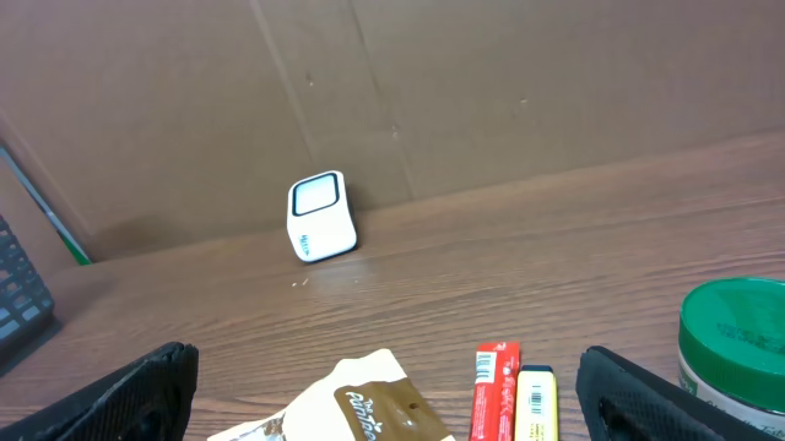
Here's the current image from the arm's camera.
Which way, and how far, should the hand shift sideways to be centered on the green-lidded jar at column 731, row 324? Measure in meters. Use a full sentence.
To be in line with the green-lidded jar at column 731, row 324, the fingertips should slide 0.16 m right.

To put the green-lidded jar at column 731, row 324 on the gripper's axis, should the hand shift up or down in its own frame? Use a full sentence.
In the end effector's frame, pointing straight at the green-lidded jar at column 731, row 324 requires the gripper to move down.

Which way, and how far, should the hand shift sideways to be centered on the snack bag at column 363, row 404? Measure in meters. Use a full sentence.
To be in line with the snack bag at column 363, row 404, the fingertips should slide 0.02 m left.

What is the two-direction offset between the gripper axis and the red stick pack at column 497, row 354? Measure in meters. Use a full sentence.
To center the red stick pack at column 497, row 354 on the tool axis, the gripper moves 0.08 m right and 0.15 m down.

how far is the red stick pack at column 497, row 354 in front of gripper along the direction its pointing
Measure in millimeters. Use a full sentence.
The forward offset of the red stick pack at column 497, row 354 from the gripper's fingertips along the tool axis is 165 mm.

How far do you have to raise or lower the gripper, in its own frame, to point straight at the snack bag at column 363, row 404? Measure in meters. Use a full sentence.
For the arm to point straight at the snack bag at column 363, row 404, its up/down shift in the gripper's own frame is 0.17 m down.

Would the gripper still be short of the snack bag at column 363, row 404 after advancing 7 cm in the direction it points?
Yes

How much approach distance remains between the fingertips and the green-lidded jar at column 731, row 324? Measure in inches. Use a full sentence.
In the gripper's forward direction, the gap from the tips to the green-lidded jar at column 731, row 324 measures 3 in.

